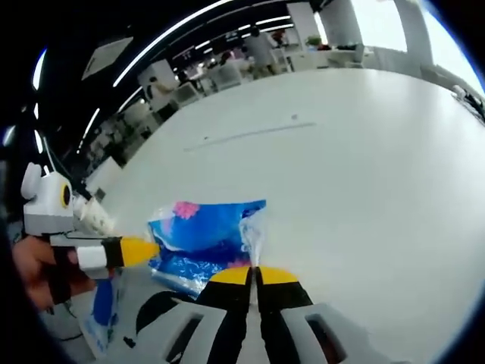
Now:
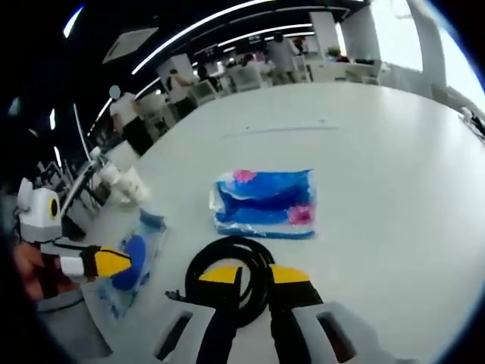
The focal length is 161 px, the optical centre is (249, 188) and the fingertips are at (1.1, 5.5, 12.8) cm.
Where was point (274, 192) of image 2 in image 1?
[216, 236]
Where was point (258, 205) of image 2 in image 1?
[192, 256]
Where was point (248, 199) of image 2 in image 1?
[179, 251]
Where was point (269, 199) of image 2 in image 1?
[206, 248]
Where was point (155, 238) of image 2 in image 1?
[116, 280]
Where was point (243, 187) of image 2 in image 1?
[179, 231]
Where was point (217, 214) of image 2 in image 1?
[150, 261]
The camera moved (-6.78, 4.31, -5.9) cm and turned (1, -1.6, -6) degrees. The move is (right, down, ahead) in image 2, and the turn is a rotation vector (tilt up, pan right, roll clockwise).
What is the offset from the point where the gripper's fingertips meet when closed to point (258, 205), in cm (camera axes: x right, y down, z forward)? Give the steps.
Same point in image 1: (192, 256)
Lens distortion: too large to triangulate
Depth by eye ~ 20.3 cm
Right of the camera = (x - centre x) * depth / focal length = (258 - 249) * 20.3 / 161 = 1.1 cm
Down from the camera = (y - centre y) * depth / focal length = (205 - 188) * 20.3 / 161 = 2.1 cm
From the fingertips = (right, down, depth) - fingertips = (1.1, 2.1, 20.3) - (1.1, 5.5, 12.8) = (0.0, -3.4, 7.5) cm
Would closing now pinch that exact spot? no
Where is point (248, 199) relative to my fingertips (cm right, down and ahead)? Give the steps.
Same point in image 1: (179, 251)
Lens distortion: too large to triangulate
Depth by eye ~ 20.4 cm
Right of the camera = (x - centre x) * depth / focal length = (248 - 249) * 20.4 / 161 = -0.1 cm
Down from the camera = (y - centre y) * depth / focal length = (199 - 188) * 20.4 / 161 = 1.4 cm
From the fingertips = (right, down, depth) - fingertips = (-0.1, 1.4, 20.4) - (1.1, 5.5, 12.8) = (-1.2, -4.1, 7.6) cm
Would closing now pinch that exact spot? no
